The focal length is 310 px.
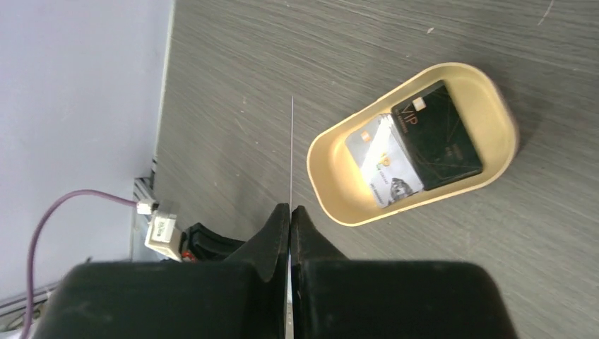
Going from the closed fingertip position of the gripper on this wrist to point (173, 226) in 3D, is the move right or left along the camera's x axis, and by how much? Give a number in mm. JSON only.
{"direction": "left", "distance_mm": 143}

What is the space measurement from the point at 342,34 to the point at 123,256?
0.84m

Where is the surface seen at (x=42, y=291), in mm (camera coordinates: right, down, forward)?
(-602, 281, 718)

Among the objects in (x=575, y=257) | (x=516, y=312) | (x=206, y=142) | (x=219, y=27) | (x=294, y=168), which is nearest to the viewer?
(x=575, y=257)

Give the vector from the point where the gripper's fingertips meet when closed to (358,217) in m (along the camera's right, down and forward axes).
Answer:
(0.070, 0.030, 0.179)

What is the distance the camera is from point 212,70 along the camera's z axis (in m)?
0.49

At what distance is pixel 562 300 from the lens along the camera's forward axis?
9.40 inches

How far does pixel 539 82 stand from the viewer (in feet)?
0.75

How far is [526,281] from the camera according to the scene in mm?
253

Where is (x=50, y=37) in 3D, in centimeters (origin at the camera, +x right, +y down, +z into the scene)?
(-41.0, -22.7, 50.6)

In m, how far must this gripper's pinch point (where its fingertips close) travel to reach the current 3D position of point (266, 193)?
0.31

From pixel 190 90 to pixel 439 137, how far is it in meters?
0.43

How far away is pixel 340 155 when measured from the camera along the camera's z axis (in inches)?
13.74

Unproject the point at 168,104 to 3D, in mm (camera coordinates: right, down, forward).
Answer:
(-253, -138, 604)

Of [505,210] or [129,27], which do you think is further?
[129,27]

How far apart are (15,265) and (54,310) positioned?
0.88 meters

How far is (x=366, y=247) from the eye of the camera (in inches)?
13.88

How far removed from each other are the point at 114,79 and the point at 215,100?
265 mm

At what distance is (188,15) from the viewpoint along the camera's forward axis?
20.17 inches

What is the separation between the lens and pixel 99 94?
60.6 cm

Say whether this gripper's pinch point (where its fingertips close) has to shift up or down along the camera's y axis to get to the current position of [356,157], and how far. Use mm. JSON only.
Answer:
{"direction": "up", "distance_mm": 36}

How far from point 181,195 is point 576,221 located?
601 millimetres

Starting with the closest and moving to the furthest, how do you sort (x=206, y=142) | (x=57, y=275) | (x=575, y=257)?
(x=575, y=257) < (x=206, y=142) < (x=57, y=275)

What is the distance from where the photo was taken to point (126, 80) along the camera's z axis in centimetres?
62.5

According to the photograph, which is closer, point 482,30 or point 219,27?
point 482,30

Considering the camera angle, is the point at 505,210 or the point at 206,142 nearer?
the point at 505,210

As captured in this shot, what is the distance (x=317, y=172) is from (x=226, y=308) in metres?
0.32
